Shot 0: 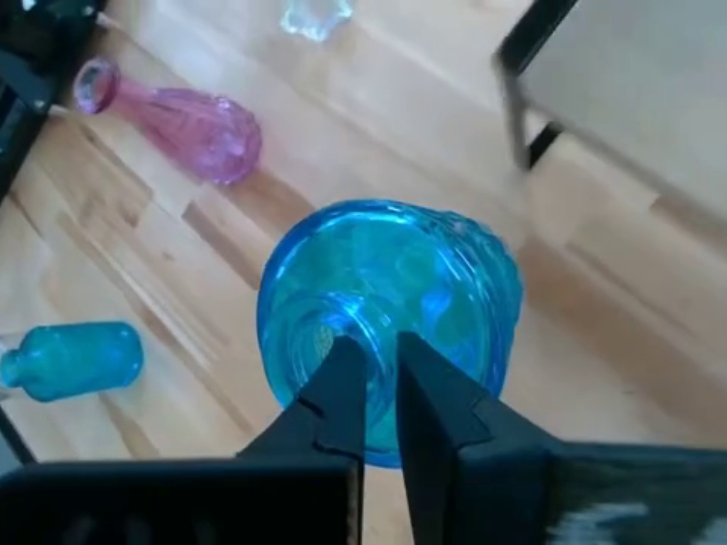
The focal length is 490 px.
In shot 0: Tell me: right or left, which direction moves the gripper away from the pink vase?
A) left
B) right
B
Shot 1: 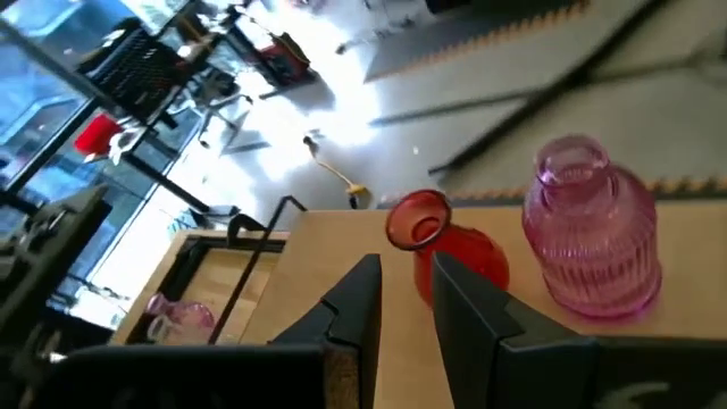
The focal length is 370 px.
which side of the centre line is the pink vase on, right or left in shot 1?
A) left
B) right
B
